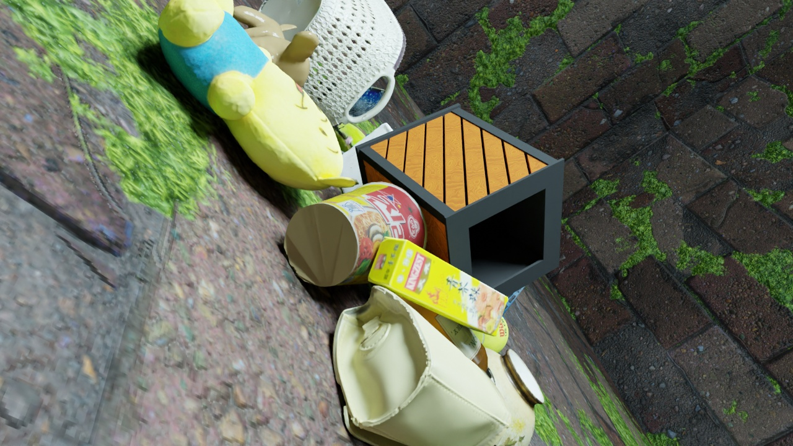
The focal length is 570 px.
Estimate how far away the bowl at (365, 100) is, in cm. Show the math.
Opposite edges: (384, 81), (354, 116)
Physical size ≈ 8.0 cm
Size in the image = √((384 − 354)² + (116 − 81)²) = 46 px
Depth = focal length × physical size ÷ size in the image = 570 × 8.0 ÷ 46 = 99.1 cm
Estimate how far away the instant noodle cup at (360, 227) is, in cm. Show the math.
Opposite edges: (288, 260), (421, 210)
Physical size ≈ 12.6 cm
Size in the image = √((421 − 288)² + (260 − 210)²) = 142 px
Depth = focal length × physical size ÷ size in the image = 570 × 12.6 ÷ 142 = 50.6 cm
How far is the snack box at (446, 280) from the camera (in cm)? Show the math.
Opposite edges: (375, 254), (501, 317)
Physical size ≈ 12.2 cm
Size in the image = √((501 − 375)² + (317 − 254)²) = 141 px
Depth = focal length × physical size ÷ size in the image = 570 × 12.2 ÷ 141 = 49.3 cm
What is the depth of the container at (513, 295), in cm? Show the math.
Opposite edges: (376, 132), (515, 301)
Physical size ≈ 39.6 cm
Size in the image = √((515 − 376)² + (301 − 132)²) = 219 px
Depth = focal length × physical size ÷ size in the image = 570 × 39.6 ÷ 219 = 103.1 cm
